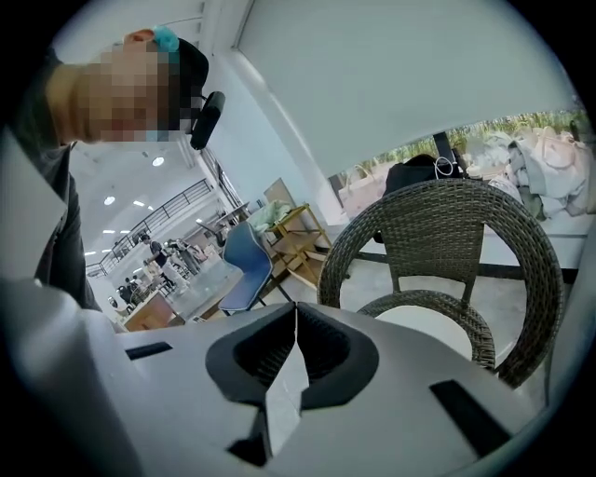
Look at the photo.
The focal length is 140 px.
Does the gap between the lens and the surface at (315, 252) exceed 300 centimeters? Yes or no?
no
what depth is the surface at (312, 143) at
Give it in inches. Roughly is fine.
Roughly 42 inches from the viewpoint.
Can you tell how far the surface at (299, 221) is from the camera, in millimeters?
The camera is 1475 millimeters from the surface at (299, 221).
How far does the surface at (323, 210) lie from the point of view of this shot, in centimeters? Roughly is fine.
Roughly 123 centimeters from the viewpoint.
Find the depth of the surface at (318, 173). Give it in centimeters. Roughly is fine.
The depth is 118 centimeters.
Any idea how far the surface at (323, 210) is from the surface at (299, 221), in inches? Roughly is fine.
They're about 13 inches apart.
